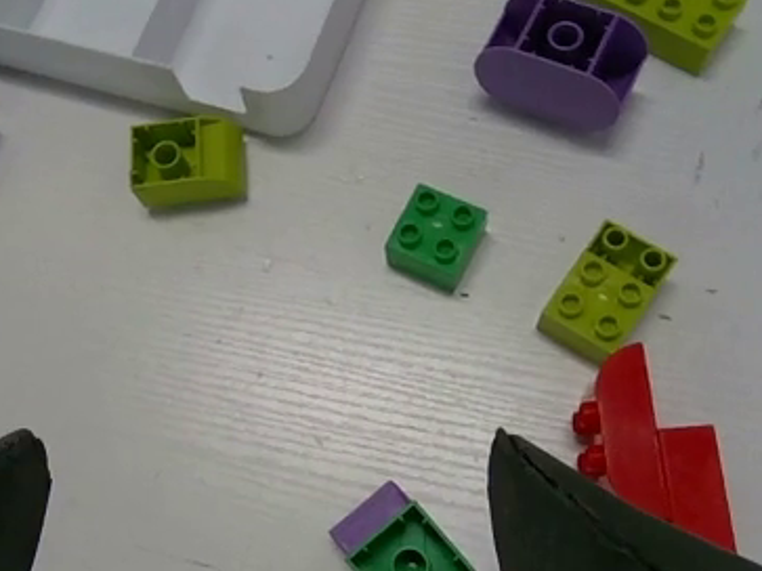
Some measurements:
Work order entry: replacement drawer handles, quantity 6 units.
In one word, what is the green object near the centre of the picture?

Brick

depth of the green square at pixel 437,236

~33.3 centimetres.

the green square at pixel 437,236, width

~3.4 centimetres.

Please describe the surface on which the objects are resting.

The objects are resting on a whitish surface with fine, grain-like lines.

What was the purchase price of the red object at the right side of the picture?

The purchase price of the red object cannot be determined from the photo.

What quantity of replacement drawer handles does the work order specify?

The work order specifies 6 units.

